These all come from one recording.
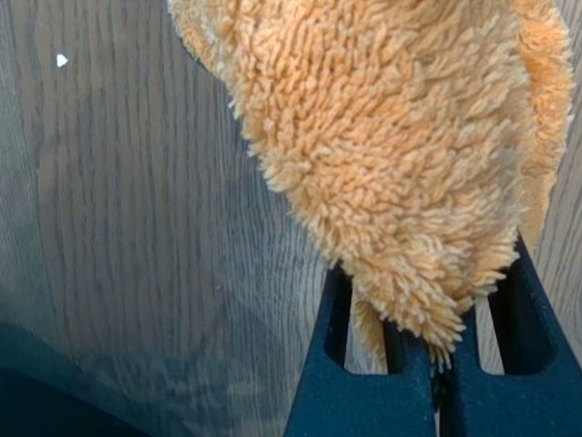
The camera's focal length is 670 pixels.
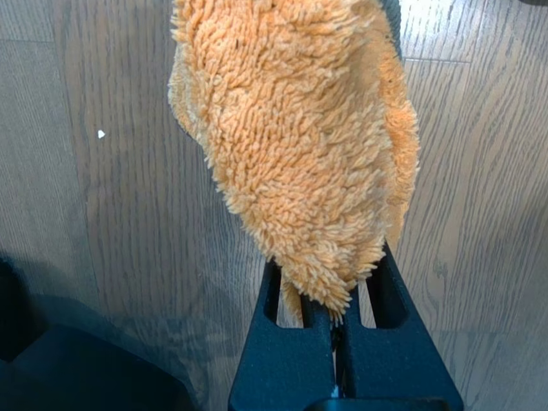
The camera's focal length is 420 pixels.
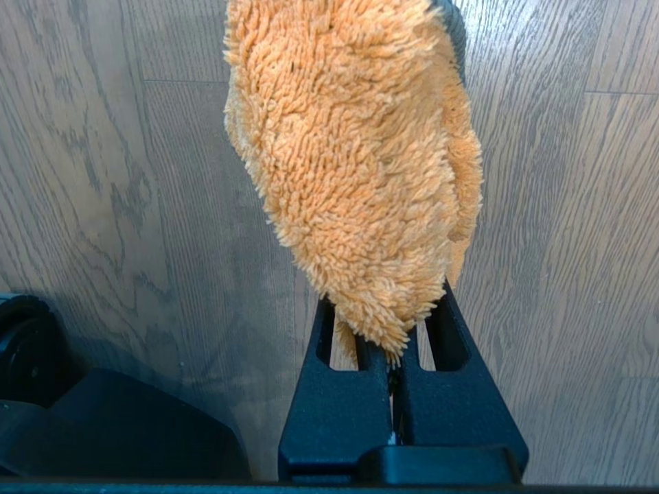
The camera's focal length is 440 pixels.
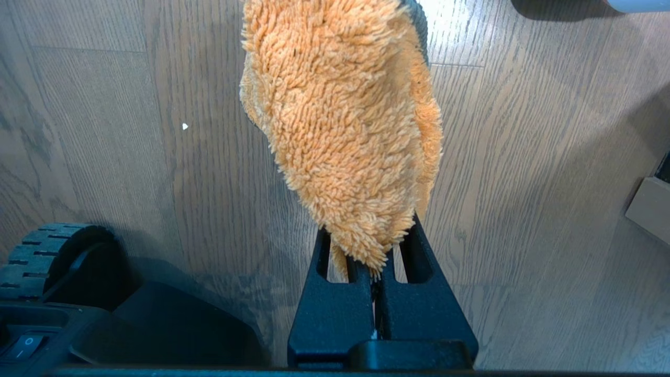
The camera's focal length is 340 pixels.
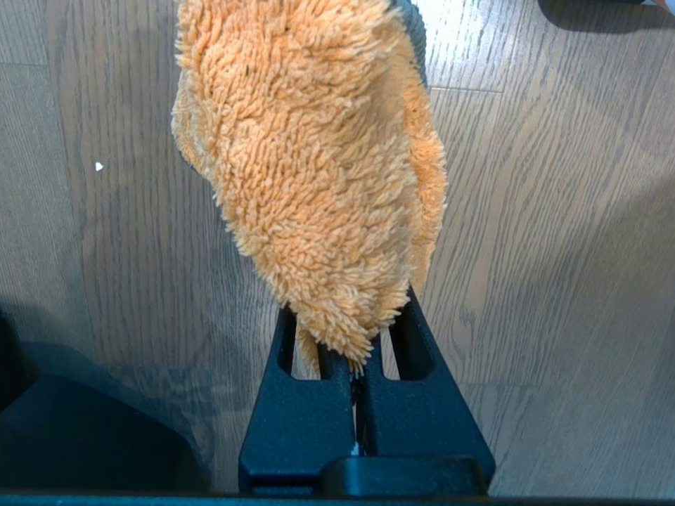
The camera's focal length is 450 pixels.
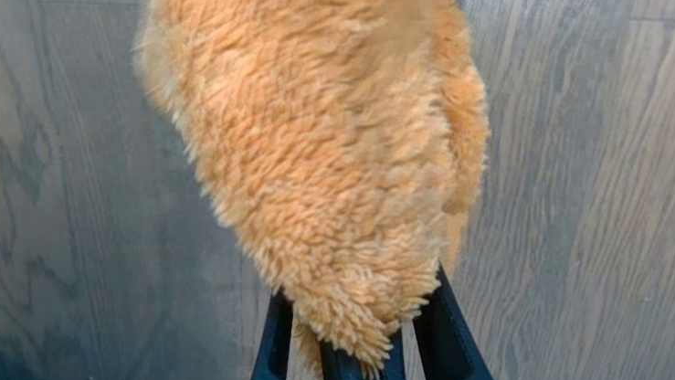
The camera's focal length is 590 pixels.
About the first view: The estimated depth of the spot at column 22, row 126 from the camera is 17.3 inches.
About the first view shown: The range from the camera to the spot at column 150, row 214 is 18.0 inches.
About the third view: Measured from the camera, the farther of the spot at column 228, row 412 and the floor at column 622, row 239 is the spot at column 228, row 412.
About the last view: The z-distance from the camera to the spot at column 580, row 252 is 17.9 inches.
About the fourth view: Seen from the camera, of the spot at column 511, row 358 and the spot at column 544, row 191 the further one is the spot at column 511, row 358.
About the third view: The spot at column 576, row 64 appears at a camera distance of 14.0 inches.
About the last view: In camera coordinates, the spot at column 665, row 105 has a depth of 16.3 inches.
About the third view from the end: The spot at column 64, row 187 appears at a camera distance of 17.4 inches.
